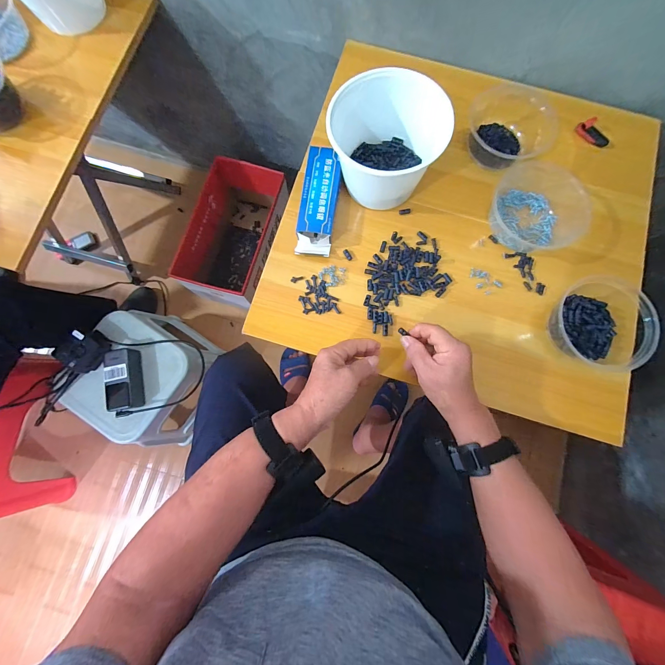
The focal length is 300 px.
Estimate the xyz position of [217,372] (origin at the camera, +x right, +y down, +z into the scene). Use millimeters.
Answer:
(-190, 66, 495)

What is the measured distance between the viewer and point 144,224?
3.474 feet

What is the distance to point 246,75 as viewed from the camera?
0.710 metres

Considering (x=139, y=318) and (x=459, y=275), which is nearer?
(x=459, y=275)

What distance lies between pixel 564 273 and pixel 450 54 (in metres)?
0.429

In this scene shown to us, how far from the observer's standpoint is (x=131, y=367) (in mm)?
691

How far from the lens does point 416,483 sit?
18.75 inches

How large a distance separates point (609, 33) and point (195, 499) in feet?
2.798

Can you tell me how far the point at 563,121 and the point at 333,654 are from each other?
2.550 feet

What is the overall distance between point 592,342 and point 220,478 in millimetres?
530

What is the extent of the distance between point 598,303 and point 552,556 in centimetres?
35.6

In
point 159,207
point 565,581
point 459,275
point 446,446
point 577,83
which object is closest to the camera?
point 565,581

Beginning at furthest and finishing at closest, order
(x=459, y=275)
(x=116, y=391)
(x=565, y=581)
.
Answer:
(x=116, y=391)
(x=459, y=275)
(x=565, y=581)

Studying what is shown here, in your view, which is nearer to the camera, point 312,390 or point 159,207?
point 312,390

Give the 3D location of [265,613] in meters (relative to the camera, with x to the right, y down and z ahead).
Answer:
(-0.058, 0.244, 0.259)

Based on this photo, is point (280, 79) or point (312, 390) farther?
point (280, 79)

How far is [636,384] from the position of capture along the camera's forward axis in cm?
74.3

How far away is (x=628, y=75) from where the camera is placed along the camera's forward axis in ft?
1.666

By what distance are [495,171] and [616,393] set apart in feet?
1.327

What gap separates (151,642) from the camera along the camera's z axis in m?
0.225

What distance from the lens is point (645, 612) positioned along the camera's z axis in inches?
19.20

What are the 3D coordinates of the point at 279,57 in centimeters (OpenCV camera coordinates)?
(-11.4, -59.4, 64.7)

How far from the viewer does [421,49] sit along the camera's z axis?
54.0 centimetres
